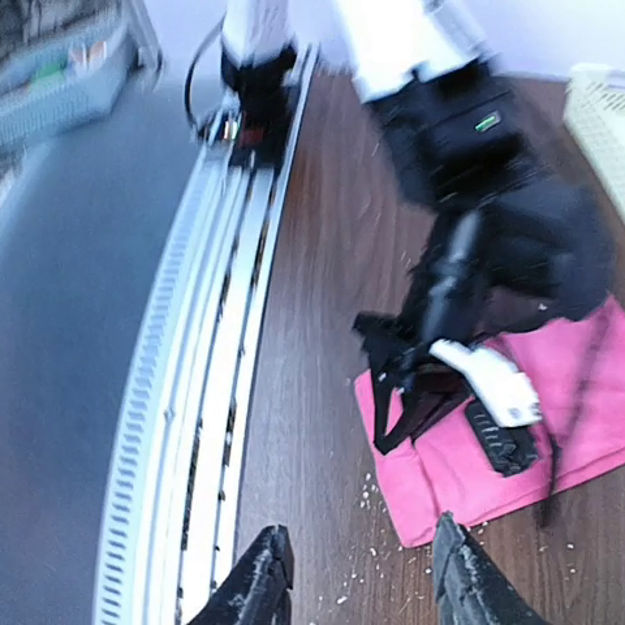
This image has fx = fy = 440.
[request] Along the approach axis only, how far from the fingertips to the pink towel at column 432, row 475? Measure in inches.
[reply] about 7.2 in
[request] Would you need to slide right to line up with the pink towel? (Y/N)
[reply] Y
